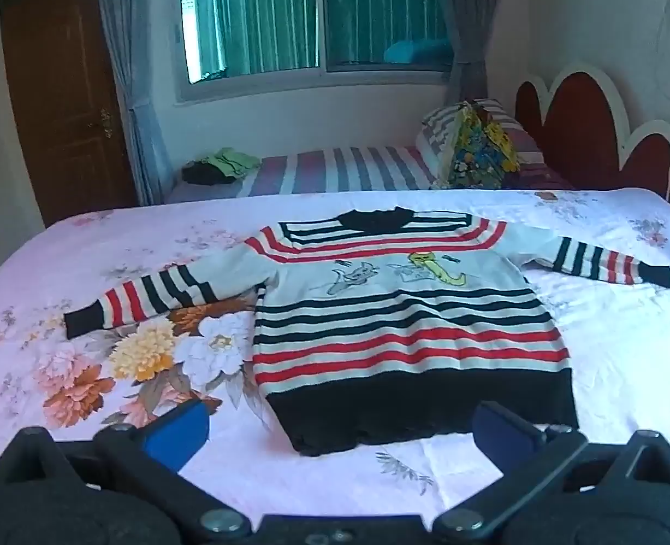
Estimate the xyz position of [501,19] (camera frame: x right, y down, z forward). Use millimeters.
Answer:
(946, -1501, 1892)

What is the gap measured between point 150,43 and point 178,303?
78.90 inches

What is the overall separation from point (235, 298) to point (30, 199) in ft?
8.688

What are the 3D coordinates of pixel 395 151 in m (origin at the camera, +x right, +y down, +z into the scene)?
(0.328, -0.666, 2.152)

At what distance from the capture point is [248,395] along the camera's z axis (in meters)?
0.439

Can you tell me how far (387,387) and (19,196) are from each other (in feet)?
9.553

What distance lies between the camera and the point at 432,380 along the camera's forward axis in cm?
43.8

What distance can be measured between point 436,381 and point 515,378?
0.322ft

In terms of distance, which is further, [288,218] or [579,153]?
[579,153]

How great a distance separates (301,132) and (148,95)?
2.987ft

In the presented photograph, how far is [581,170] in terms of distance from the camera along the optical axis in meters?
1.533

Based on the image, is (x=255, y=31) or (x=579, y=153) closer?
(x=579, y=153)

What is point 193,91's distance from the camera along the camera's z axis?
2.067m

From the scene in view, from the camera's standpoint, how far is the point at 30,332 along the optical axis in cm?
53.7

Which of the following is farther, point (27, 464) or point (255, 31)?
point (255, 31)

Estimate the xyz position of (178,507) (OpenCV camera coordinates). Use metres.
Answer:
(-0.028, 0.041, 0.060)

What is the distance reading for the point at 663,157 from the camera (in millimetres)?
1028

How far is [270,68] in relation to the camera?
2097mm

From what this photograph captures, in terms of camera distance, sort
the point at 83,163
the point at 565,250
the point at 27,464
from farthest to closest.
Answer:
the point at 83,163
the point at 565,250
the point at 27,464

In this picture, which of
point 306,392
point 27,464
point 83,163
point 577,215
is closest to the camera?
point 27,464

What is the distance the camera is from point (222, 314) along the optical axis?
1.891 ft

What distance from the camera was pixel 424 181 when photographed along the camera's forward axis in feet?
5.697

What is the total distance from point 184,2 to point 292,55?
0.731 m
